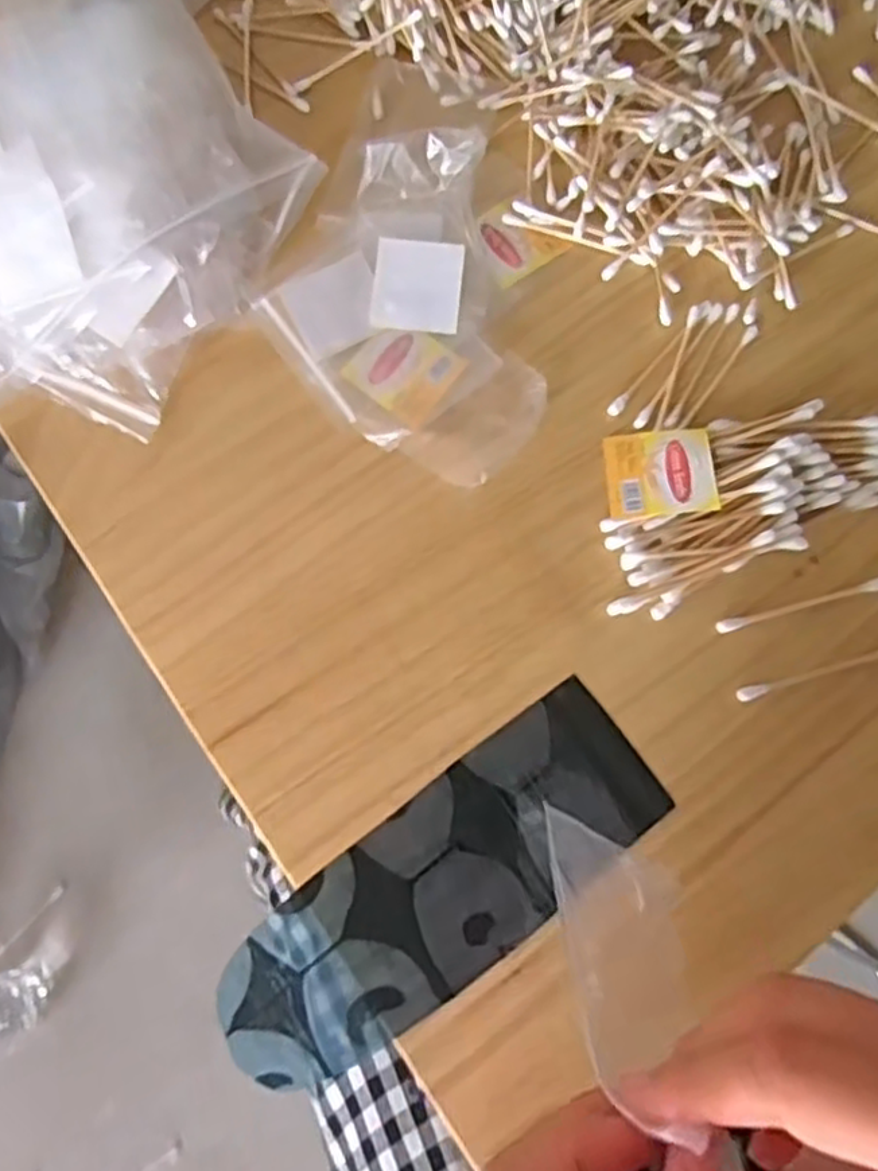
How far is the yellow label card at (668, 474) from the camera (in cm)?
35.7
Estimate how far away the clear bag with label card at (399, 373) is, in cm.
37.5
